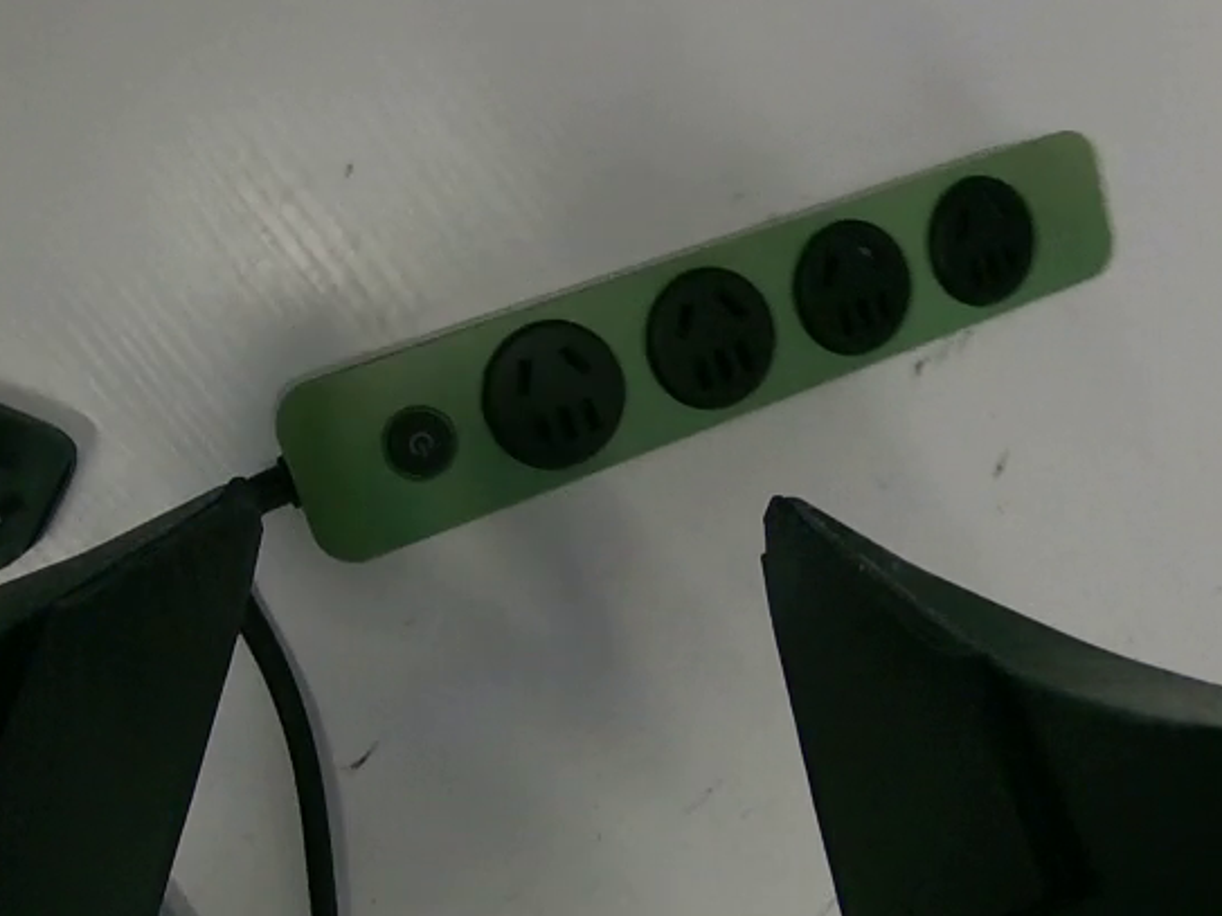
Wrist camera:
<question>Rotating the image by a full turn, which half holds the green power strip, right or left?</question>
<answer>left</answer>
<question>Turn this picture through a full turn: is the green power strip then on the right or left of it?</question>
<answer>left</answer>
